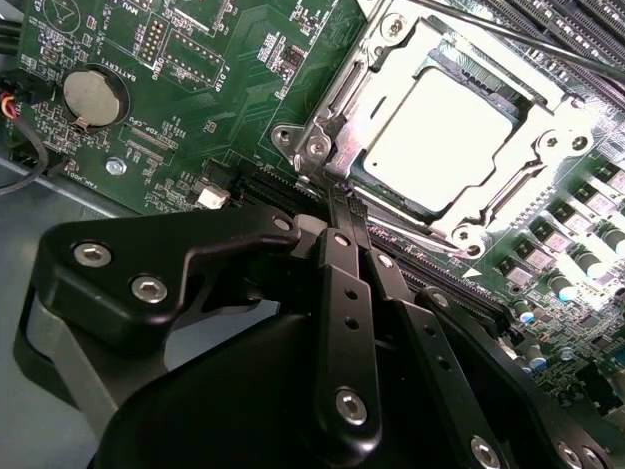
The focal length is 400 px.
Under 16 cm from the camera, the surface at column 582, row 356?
nope
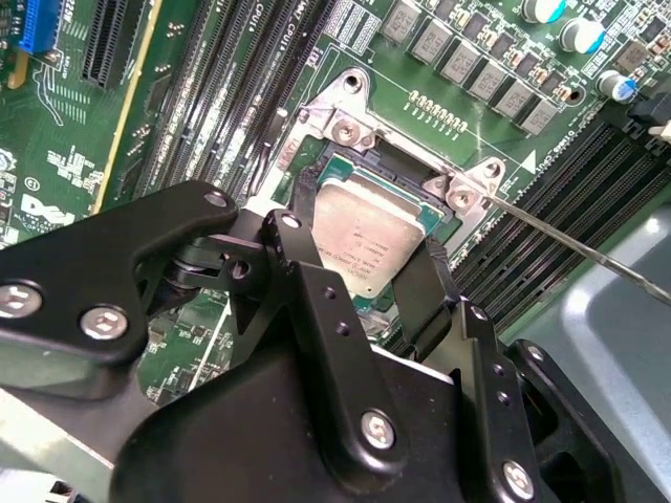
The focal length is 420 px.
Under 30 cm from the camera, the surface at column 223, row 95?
yep
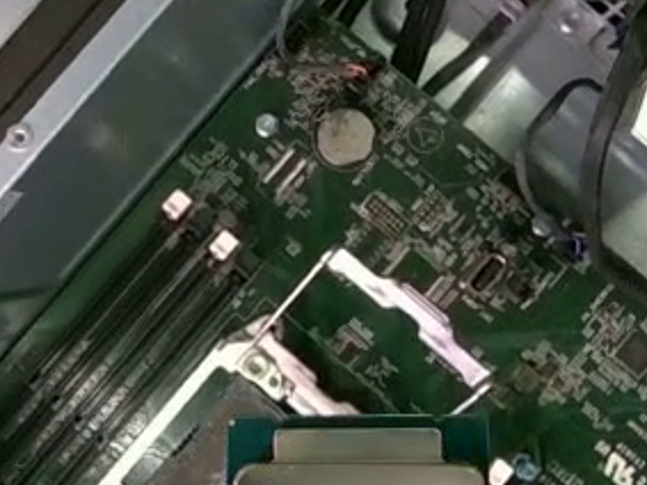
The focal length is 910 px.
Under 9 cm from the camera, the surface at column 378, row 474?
nope
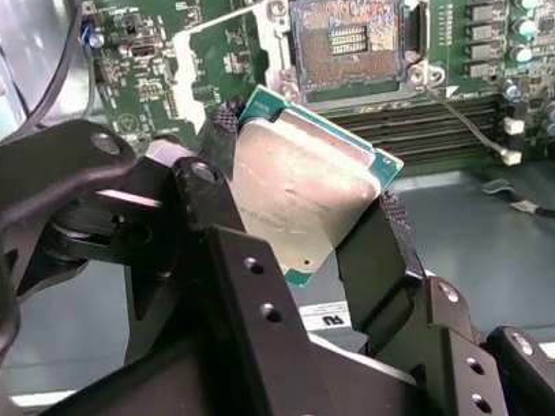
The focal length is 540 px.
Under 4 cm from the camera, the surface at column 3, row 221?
nope
